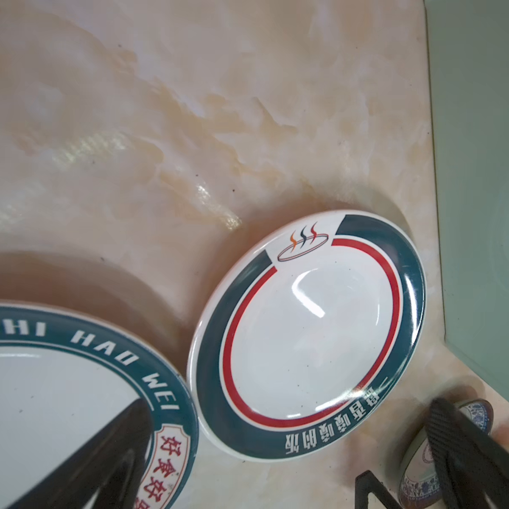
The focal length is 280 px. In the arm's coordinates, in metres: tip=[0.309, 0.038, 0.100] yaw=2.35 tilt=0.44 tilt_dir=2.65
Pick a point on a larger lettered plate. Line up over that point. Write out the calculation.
Larger lettered plate: pixel (0, 397)
Going straight down, the gripper lands at: (231, 300)
Error right in the image ≈ -0.110 m
Error up in the image ≈ -0.028 m
Image right, in the arm's axes = (cos(yaw), sin(yaw)) = (cos(2.35), sin(2.35)) = (-0.703, 0.711)
Image up, in the arm's axes = (-sin(yaw), cos(yaw)) = (-0.711, -0.703)
Move = error right × image right + error up × image up = -0.110 × (-0.703, 0.711) + (-0.028) × (-0.711, -0.703) = (0.097, -0.059) m
Target = tip + move = (0.309, 0.038) + (0.097, -0.059) = (0.406, -0.021) m
Length of the move = √(0.097² + (-0.059)²) = 0.114 m
Lined up before the move (within 0.02 m)? 0.114 ≥ 0.02, so no
